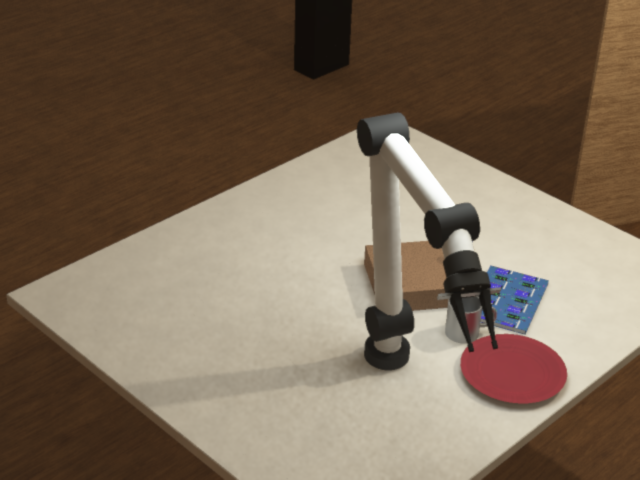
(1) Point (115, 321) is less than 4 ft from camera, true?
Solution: No.
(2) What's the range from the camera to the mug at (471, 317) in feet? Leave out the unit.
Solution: 8.6
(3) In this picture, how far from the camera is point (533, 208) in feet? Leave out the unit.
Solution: 10.3
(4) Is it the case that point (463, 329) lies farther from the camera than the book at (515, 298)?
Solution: No.
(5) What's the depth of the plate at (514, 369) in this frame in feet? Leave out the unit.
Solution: 8.5
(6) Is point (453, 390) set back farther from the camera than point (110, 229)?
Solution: No.
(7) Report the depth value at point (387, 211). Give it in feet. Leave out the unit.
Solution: 8.0
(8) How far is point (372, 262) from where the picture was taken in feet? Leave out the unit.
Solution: 9.2
